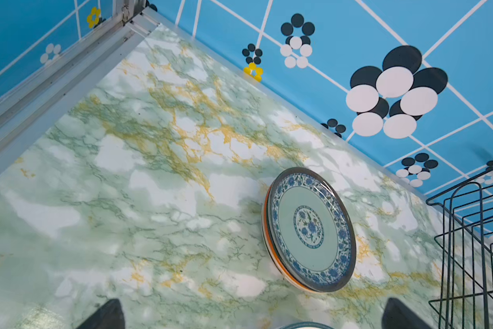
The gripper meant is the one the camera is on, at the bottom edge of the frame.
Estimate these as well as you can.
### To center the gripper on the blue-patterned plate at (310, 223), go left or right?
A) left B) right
B

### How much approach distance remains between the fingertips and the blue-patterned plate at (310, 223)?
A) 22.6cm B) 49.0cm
A

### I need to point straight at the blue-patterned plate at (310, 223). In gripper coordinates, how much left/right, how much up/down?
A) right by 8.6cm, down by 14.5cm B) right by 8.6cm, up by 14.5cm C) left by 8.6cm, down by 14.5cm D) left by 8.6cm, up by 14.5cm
A

